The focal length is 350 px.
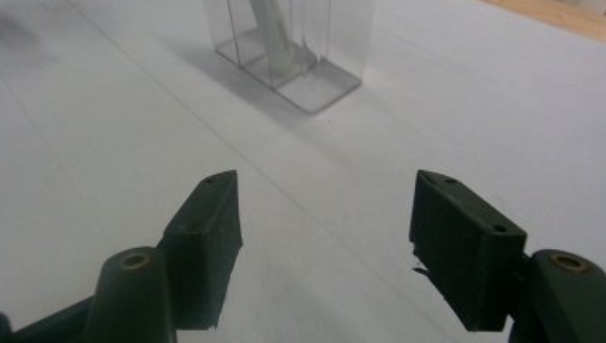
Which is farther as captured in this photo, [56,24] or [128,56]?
[56,24]

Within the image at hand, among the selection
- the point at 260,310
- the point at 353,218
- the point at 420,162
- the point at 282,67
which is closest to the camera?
the point at 260,310

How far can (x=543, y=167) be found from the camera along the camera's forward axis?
0.22 metres

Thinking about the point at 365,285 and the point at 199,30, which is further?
the point at 199,30

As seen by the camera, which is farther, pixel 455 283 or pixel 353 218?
pixel 353 218

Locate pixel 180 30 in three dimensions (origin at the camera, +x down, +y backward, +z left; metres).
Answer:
(-0.137, -0.334, 0.119)

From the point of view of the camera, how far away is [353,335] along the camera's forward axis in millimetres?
155

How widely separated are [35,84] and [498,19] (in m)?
0.42

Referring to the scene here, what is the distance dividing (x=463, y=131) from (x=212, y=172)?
6.68 inches

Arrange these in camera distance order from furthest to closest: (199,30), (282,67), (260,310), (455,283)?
(199,30) → (282,67) → (260,310) → (455,283)

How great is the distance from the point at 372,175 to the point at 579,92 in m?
0.18

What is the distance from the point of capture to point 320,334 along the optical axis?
15.6cm

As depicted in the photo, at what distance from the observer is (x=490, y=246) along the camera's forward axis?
71 millimetres

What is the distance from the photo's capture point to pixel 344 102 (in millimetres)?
257

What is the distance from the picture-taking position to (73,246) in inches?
7.35

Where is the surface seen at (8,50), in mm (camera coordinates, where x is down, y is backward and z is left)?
(-115, -318, 277)

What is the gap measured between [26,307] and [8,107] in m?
0.18

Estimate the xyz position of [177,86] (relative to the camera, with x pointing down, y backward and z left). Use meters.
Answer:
(-0.069, -0.277, 0.101)

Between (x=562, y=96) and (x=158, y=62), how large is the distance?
0.32m

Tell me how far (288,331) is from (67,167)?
0.596 ft

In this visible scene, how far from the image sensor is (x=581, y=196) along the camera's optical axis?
20.3 centimetres

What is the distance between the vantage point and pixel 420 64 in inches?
11.27

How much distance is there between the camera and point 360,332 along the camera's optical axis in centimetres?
15.6
